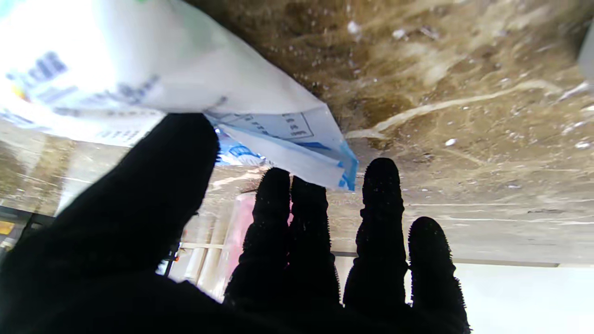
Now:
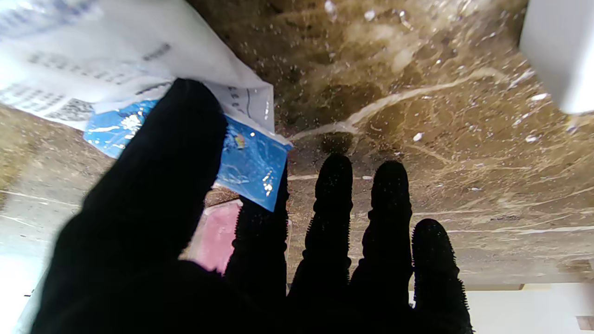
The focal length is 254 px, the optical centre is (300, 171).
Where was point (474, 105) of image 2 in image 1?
[516, 115]
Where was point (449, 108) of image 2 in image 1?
[487, 117]
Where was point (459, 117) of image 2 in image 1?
[498, 125]
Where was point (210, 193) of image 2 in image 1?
[241, 183]
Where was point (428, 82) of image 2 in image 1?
[464, 94]
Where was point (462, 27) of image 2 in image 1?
[509, 41]
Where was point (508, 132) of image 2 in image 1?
[556, 139]
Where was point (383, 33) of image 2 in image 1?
[413, 50]
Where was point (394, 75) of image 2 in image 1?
[426, 88]
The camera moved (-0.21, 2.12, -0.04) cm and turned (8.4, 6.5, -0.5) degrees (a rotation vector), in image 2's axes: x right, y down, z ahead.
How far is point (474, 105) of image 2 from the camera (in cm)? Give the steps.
Match in image 1: (516, 115)
Lens distortion: small
With the camera's turn undone = (516, 115) rotated by (-8.4, -6.5, 0.5) degrees = (467, 158)
Parallax in y = 158 − 105 = 53 px
Pixels from centre = 158 − 171 = -13 px
Depth = (focal length × move down − pixels from centre × move ahead) ÷ parallax = (254 × 2.12 − (-13) × (-0.04)) ÷ 53 = (538.48 − 0.52) ÷ 53 = 537.96 ÷ 53 = 10.2 cm
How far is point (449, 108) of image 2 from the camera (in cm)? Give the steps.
Match in image 1: (487, 117)
Lens distortion: small
With the camera's turn undone = (487, 117) rotated by (-8.4, -6.5, 0.5) degrees = (443, 159)
Parallax in y = 159 − 108 = 51 px
Pixels from centre = 159 − 171 = -12 px
Depth = (focal length × move down − pixels from centre × move ahead) ÷ parallax = (254 × 2.12 − (-12) × (-0.04)) ÷ 51 = (538.48 − 0.48) ÷ 51 = 538 ÷ 51 = 10.5 cm
